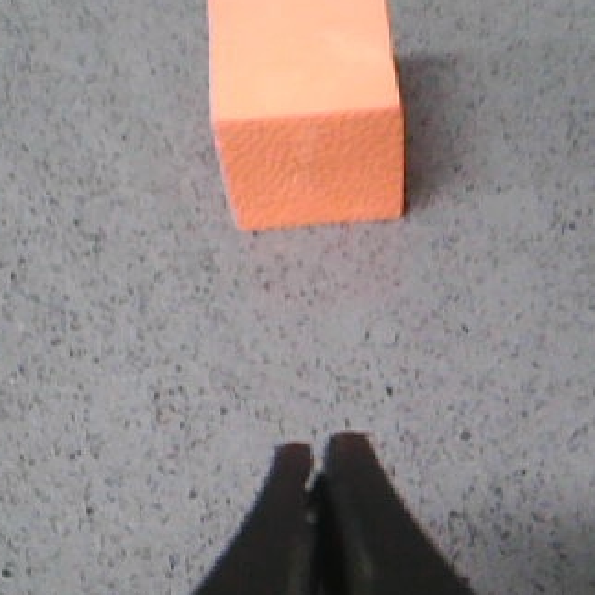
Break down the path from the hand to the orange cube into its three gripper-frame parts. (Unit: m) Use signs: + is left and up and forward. [+0.008, +0.018, +0.173]
